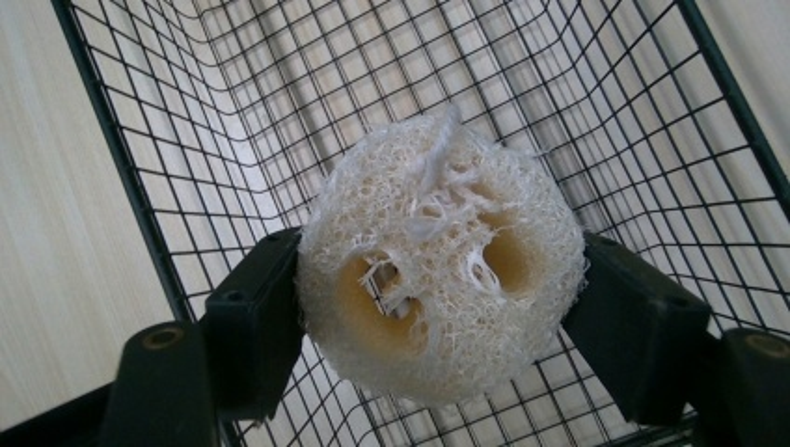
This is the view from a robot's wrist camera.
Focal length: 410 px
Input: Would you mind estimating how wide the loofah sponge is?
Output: Roughly 0.051 m
